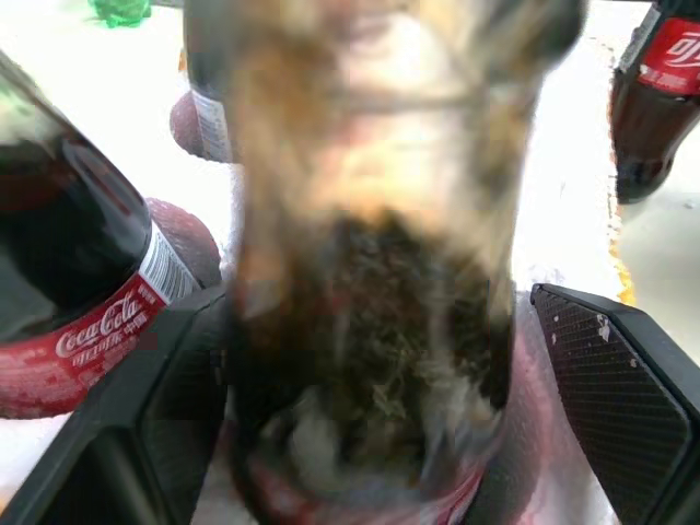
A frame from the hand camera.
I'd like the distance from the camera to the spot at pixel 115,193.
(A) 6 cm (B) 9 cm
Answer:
B
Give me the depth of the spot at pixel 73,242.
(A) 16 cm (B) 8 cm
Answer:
B
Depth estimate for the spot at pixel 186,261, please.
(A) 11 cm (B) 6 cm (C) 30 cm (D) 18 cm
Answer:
A
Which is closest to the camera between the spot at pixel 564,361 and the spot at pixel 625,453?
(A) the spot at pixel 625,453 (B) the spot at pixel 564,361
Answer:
A
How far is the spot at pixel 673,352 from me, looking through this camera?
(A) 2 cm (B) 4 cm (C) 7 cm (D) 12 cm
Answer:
C
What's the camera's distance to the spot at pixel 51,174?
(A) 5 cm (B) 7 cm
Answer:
B
